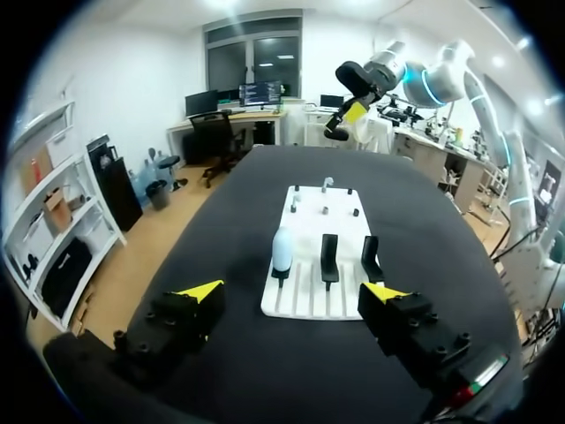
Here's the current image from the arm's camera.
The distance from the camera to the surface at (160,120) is 1.82 meters.
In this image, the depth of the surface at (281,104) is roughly 2.16 meters.
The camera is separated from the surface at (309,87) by 2.25 meters.
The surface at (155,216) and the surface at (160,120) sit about 1.38 meters from each other.
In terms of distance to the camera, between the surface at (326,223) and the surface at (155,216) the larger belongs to the surface at (155,216).
